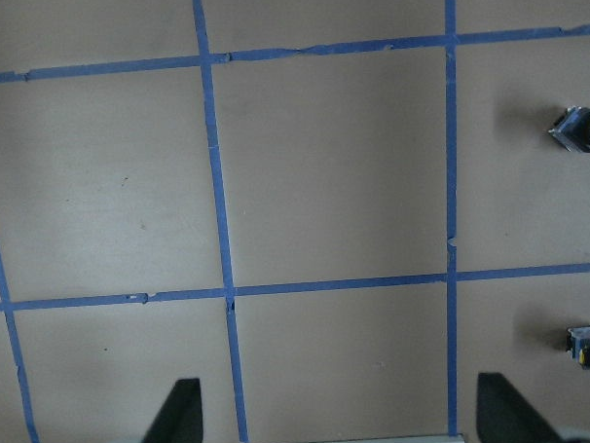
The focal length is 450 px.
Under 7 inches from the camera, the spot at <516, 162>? Nope.
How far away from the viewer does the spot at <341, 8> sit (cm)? 43.1 centimeters.
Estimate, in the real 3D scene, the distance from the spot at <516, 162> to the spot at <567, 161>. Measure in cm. 5.1 centimeters.
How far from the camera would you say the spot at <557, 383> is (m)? 0.504 meters.
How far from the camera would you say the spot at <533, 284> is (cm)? 48.1 centimeters.
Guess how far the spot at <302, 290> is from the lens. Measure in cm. 49.1 centimeters.
